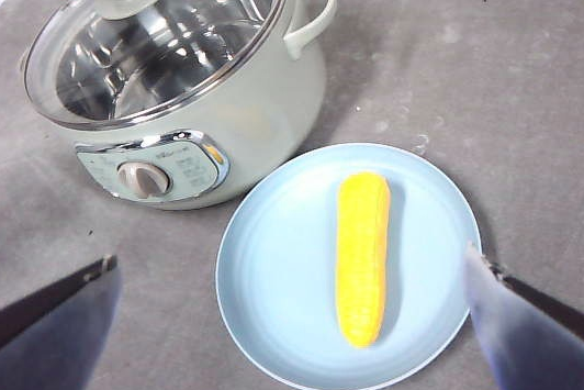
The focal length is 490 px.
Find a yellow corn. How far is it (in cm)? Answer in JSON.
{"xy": [365, 191], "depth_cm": 37.6}
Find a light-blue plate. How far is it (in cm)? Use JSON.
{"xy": [279, 243], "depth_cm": 41.5}
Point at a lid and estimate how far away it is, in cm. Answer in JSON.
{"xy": [169, 14], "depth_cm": 49.5}
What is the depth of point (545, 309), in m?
0.102
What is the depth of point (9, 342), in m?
0.084
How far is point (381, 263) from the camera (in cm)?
35.1
